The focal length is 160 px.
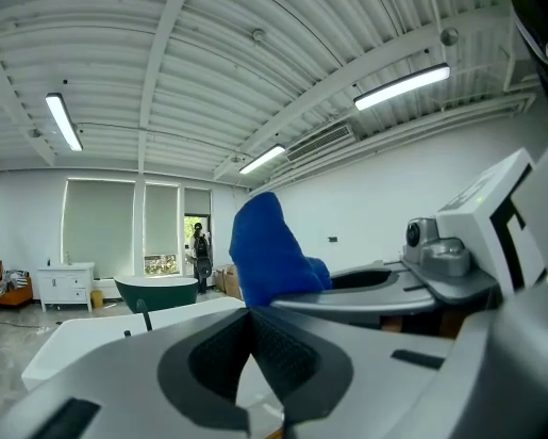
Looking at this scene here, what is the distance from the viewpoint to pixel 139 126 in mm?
1608

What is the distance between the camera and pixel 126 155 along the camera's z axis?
2267 millimetres

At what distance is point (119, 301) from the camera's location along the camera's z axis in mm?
2124

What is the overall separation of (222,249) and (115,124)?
3.446 meters

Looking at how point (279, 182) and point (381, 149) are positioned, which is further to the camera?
point (279, 182)

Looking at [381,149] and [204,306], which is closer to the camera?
[204,306]

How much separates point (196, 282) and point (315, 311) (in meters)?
2.617

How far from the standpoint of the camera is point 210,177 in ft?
12.316

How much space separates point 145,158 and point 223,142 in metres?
1.678

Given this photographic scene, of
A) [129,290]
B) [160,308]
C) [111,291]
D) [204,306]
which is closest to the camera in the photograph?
[204,306]

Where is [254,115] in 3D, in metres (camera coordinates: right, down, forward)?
(-0.247, -1.571, 2.209)

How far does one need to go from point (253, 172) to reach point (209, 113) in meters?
2.103

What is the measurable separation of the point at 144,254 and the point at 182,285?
1.693 meters

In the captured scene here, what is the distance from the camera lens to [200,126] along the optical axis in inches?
86.22

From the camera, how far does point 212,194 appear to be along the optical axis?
12.989ft

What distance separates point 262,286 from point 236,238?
0.043 meters

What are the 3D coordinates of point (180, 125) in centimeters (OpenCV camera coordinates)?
(-138.8, -148.9, 204.6)

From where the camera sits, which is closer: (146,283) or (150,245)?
(146,283)

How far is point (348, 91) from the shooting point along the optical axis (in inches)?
71.75

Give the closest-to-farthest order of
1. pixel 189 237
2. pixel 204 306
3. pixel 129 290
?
pixel 204 306 < pixel 129 290 < pixel 189 237

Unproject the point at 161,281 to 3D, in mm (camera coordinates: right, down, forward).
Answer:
(-1684, 944, 1971)

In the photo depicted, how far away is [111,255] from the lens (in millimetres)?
2238

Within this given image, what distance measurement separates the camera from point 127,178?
2592 mm
